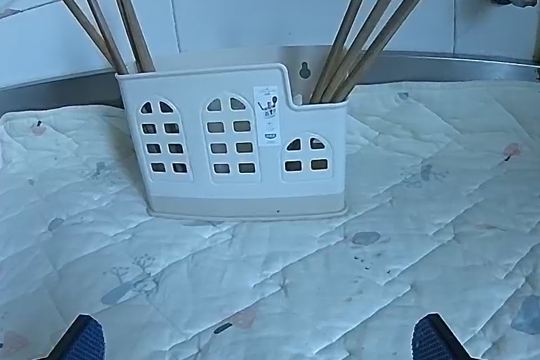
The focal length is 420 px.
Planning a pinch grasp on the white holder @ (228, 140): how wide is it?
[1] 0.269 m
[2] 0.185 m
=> [2]
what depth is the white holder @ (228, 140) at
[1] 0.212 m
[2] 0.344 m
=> [2]
